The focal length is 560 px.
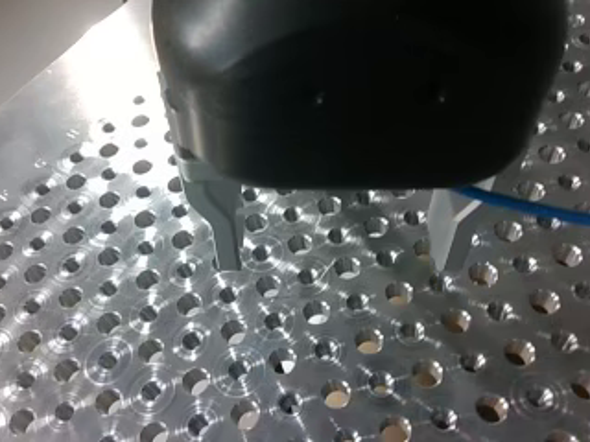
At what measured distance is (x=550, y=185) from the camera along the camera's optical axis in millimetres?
202

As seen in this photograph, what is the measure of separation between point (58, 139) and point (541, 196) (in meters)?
0.203

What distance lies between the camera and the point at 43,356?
190 millimetres

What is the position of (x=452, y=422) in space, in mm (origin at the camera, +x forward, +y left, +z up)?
(159, -45, -58)

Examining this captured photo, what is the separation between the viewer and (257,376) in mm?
176

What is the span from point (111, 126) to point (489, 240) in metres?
0.169

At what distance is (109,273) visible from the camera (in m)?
0.207

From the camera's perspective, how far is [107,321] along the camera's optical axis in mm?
195

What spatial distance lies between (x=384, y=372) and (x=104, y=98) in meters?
0.183

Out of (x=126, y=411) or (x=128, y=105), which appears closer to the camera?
(x=126, y=411)

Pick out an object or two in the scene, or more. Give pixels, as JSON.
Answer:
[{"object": "cable", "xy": [565, 216]}]

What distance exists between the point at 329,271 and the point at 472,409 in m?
0.064

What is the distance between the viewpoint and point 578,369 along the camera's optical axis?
163mm

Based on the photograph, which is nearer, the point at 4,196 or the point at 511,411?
the point at 511,411

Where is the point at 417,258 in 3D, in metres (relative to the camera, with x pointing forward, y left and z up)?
(0.192, -0.042, -0.013)

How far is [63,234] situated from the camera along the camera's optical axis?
221 millimetres

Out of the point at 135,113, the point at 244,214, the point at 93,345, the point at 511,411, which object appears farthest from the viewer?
the point at 135,113

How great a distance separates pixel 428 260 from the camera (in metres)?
0.191
